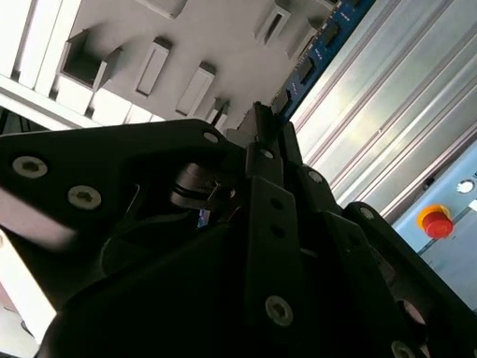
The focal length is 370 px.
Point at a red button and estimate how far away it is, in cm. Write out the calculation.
Position in the image: (437, 225)
Edge pixels: (423, 225), (453, 225)
Span in pixels = 453 - 423 = 30 px
Real span ≈ 3.0 cm
Distance from the camera = focal length * real span / span in pixels = 370 * 3.0 / 30 = 37.0 cm
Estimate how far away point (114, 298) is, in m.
0.061
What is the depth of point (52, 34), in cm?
35.0
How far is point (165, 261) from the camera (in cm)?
7.2
